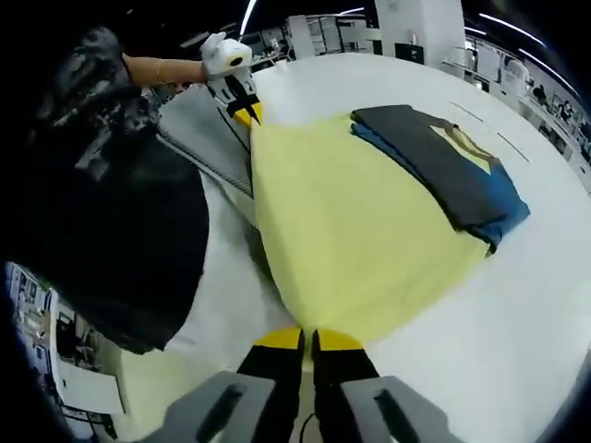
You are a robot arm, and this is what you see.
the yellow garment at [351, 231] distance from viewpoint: 178 millimeters
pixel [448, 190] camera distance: 189 millimeters
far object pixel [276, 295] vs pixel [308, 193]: pixel [308, 193]
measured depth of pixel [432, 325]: 127 millimeters
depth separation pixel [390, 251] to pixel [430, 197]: 28 millimeters
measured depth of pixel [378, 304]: 138 millimeters
